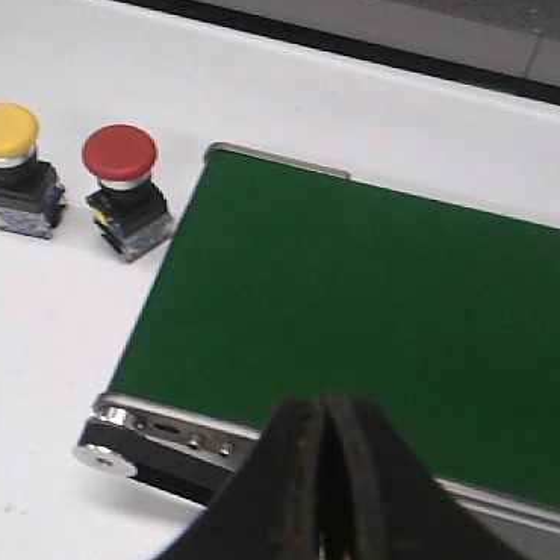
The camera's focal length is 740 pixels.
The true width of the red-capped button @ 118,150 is 4 cm.
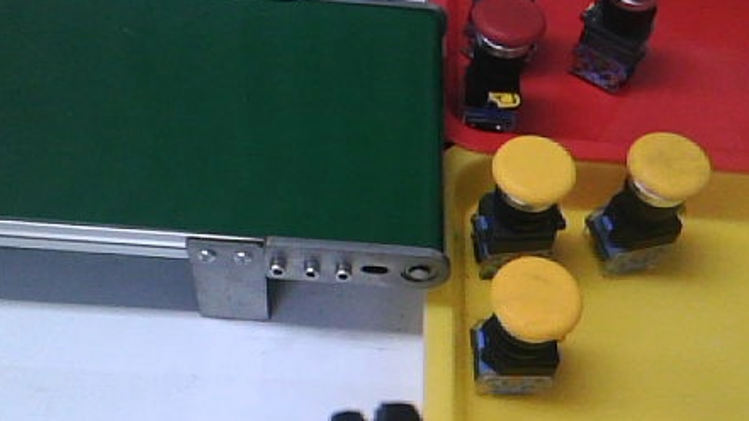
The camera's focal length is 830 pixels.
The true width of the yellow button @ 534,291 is 4 cm.
